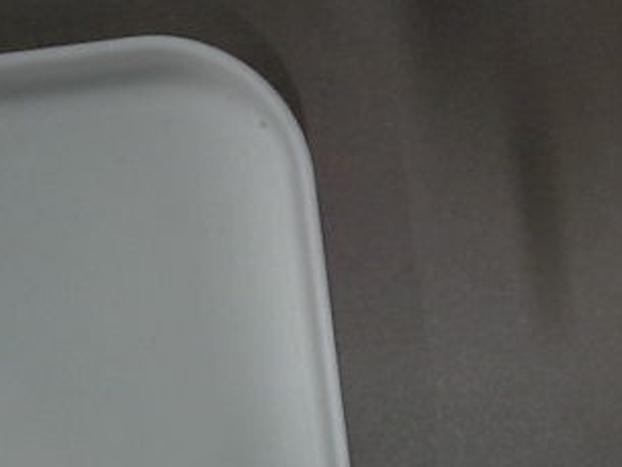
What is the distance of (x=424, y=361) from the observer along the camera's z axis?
0.233 meters

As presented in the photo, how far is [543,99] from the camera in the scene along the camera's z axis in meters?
0.221

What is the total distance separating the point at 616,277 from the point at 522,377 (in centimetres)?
3.4

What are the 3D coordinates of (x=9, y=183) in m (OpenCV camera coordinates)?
(-0.072, -0.012, 0.229)

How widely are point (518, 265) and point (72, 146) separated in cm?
11.1

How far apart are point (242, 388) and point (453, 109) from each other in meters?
0.086

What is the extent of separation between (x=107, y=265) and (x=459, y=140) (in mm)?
90

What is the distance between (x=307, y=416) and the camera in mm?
236

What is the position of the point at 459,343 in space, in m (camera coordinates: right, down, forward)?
(0.037, 0.027, 0.232)

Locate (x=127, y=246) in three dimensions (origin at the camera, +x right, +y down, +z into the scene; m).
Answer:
(-0.044, 0.003, 0.231)

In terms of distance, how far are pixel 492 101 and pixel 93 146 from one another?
95mm

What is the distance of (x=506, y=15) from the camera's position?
21.8 centimetres

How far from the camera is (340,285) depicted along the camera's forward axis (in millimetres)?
231

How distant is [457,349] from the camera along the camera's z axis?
0.763 feet

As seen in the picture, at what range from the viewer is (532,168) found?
22.4cm

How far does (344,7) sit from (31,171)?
0.084 m

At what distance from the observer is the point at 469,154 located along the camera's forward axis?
22.4cm

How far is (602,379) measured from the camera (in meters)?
0.232
